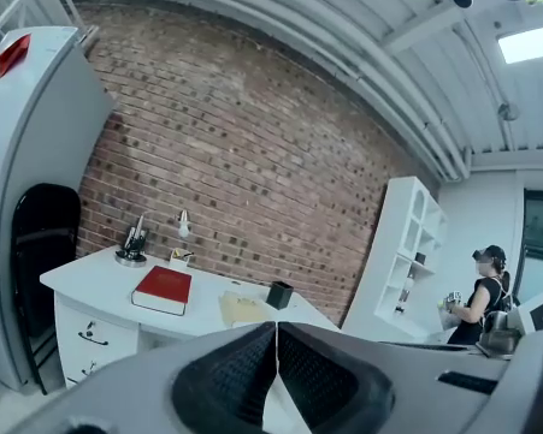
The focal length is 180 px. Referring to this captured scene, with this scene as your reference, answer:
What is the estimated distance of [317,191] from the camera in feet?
4.177

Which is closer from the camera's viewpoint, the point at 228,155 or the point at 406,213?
the point at 228,155

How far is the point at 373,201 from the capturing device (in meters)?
1.490

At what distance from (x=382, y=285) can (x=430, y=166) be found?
1.796 meters

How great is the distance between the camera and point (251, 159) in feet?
3.609

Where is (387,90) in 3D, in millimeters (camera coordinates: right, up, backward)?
(924, 1051, -1190)

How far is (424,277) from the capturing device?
1.634m

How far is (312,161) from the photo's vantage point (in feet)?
4.112

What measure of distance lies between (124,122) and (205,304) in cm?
108.8

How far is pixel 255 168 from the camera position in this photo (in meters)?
1.113

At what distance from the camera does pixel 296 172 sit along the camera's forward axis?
1212 millimetres

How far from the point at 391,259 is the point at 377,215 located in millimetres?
456

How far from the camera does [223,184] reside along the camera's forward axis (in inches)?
41.28

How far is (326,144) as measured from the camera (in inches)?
50.95

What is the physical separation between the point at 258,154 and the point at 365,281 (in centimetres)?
128.1

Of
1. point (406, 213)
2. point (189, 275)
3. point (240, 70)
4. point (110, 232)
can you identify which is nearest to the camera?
point (189, 275)

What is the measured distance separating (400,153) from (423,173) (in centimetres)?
55.2

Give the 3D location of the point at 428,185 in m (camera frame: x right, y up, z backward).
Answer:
(1.964, 0.438, -1.876)

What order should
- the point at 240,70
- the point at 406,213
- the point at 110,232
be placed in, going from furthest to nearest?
the point at 406,213
the point at 240,70
the point at 110,232

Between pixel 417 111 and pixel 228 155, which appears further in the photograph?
pixel 417 111

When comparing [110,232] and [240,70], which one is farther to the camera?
[240,70]

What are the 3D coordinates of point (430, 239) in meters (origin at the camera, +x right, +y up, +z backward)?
(1.591, -0.196, -1.465)

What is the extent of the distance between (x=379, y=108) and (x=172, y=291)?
2.085m
